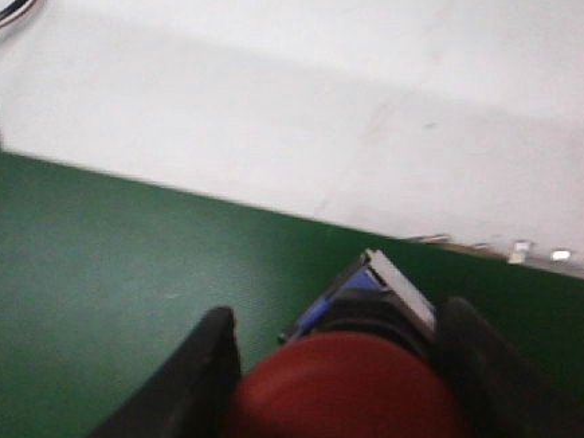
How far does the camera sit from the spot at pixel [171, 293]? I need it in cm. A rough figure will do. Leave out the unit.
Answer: 24
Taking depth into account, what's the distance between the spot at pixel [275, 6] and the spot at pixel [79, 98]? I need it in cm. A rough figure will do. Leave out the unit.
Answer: 10
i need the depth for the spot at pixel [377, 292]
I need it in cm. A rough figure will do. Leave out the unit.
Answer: 14
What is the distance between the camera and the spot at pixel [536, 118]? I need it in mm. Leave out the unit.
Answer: 303
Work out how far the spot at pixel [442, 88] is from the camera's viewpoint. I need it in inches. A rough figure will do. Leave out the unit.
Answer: 12
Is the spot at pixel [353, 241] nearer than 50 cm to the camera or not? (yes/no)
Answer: Yes.
